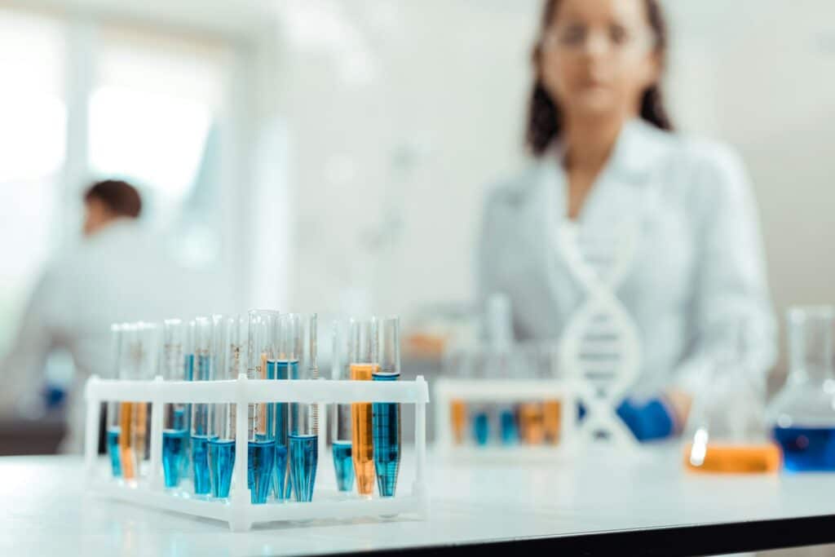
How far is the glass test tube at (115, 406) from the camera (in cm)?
83.8
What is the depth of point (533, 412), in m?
1.27
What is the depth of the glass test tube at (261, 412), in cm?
62.8
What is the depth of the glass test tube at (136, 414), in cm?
80.0
